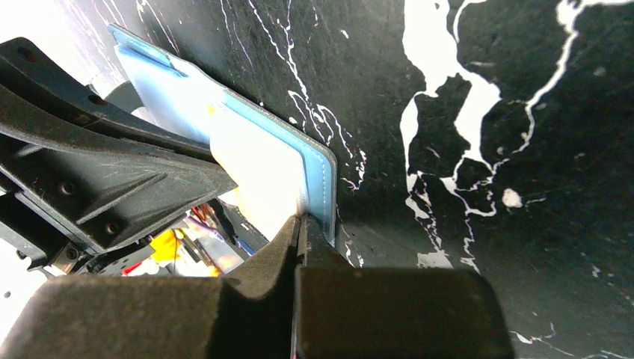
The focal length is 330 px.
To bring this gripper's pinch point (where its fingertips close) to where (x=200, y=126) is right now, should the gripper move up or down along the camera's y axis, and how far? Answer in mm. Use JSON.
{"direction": "up", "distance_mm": 47}

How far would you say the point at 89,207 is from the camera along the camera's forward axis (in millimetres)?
165

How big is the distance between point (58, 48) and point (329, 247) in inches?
22.85

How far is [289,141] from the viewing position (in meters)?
0.119

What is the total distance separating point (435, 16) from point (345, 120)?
0.039m

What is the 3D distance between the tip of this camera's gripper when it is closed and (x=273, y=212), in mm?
20

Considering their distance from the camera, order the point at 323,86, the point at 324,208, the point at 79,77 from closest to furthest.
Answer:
the point at 323,86
the point at 324,208
the point at 79,77

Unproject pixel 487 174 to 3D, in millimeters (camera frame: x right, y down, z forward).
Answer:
(36, -2, 68)

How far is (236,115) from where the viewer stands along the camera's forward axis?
0.132m

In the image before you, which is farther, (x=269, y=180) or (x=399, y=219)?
(x=269, y=180)

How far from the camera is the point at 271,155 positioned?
13.0cm

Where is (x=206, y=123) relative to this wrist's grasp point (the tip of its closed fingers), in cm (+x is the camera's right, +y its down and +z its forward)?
(-4.7, -4.7, 1.0)

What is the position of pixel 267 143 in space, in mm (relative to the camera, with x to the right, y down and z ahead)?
(-20, -15, 127)

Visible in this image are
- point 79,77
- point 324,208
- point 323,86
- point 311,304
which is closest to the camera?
point 311,304

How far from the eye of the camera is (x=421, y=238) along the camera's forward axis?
0.328 ft

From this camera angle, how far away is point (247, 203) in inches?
7.15

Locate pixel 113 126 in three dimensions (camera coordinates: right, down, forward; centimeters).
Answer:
(-10.1, -2.8, 15.9)

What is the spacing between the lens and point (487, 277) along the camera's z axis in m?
0.088

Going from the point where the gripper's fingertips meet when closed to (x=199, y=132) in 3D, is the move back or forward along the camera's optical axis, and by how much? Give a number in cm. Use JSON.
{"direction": "forward", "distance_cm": 2.4}

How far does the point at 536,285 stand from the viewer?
7.6cm

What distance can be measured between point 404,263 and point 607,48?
0.088 meters

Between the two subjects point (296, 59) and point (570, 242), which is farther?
point (296, 59)

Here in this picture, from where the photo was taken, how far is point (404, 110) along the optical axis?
0.243ft

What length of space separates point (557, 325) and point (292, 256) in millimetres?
70

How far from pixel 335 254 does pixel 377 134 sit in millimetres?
36

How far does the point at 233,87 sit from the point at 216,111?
0.054 feet

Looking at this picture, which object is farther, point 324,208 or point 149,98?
point 149,98
